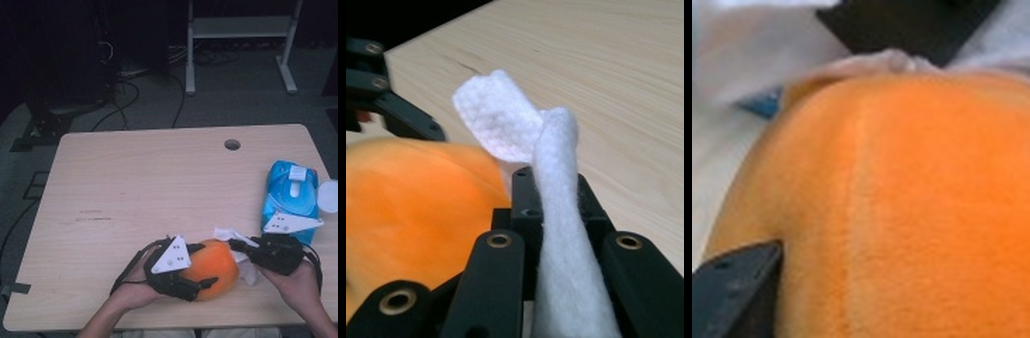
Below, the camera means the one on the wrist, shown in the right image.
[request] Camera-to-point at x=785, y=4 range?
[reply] approximately 122 mm
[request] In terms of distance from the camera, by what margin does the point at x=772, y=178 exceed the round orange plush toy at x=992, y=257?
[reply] approximately 23 mm
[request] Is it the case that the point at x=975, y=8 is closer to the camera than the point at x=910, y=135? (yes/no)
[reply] no
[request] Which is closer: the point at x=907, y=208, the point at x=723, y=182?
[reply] the point at x=907, y=208
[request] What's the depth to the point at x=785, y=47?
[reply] approximately 128 mm
